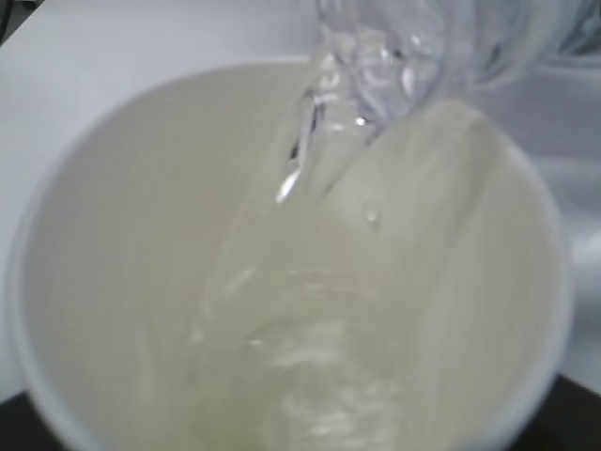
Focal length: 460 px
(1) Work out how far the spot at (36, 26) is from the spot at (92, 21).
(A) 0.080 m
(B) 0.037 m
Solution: (B)
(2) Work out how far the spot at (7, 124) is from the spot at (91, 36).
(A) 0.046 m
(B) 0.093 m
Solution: (B)
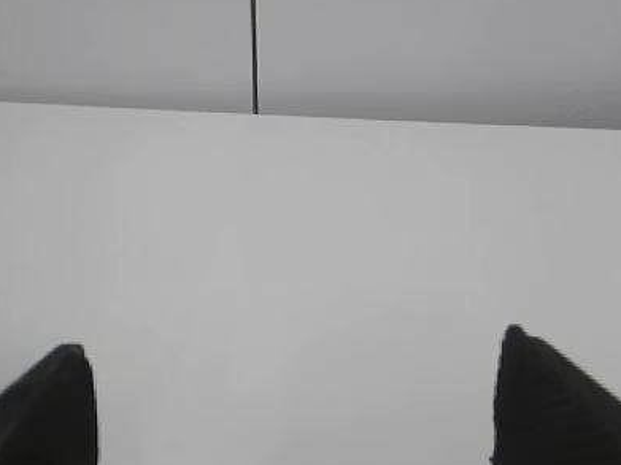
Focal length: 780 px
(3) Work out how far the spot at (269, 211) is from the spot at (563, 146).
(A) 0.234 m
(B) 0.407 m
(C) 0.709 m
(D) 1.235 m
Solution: (A)
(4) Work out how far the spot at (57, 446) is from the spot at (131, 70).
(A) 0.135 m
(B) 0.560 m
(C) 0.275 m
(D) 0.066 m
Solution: (B)
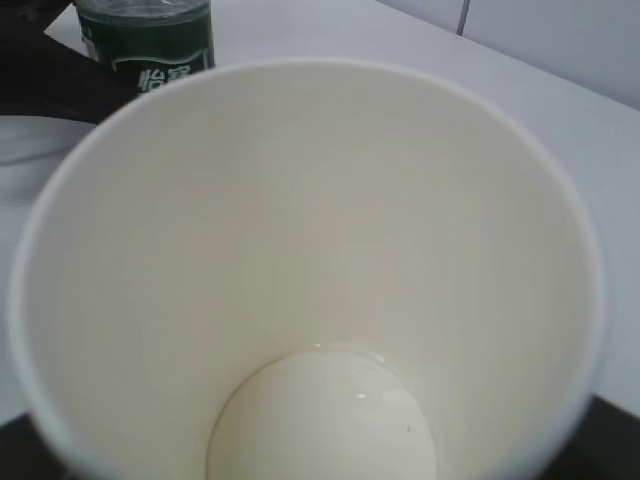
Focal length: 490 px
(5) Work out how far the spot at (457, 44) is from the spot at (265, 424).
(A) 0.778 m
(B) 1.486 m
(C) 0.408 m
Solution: (C)
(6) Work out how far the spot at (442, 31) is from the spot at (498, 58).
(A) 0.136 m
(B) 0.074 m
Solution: (B)
